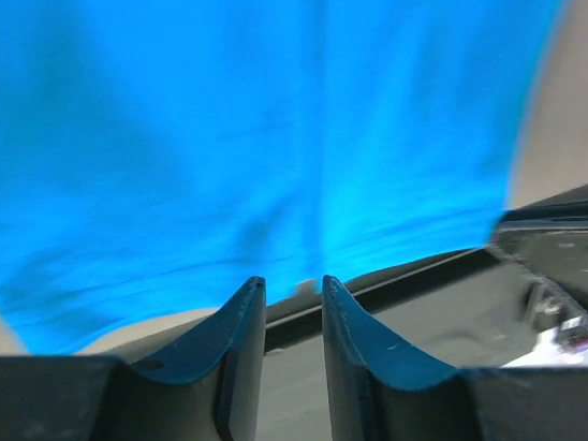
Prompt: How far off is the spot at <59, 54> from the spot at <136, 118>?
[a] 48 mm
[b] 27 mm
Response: b

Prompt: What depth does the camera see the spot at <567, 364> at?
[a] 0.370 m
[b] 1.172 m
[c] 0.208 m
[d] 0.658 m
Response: a

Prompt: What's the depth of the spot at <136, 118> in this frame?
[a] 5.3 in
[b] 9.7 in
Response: a

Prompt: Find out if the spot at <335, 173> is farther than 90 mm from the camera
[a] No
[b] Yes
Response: b

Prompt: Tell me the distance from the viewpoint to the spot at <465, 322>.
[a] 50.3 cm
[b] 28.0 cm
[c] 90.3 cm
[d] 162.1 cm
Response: b

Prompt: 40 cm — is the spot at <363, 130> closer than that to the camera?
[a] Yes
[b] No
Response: a

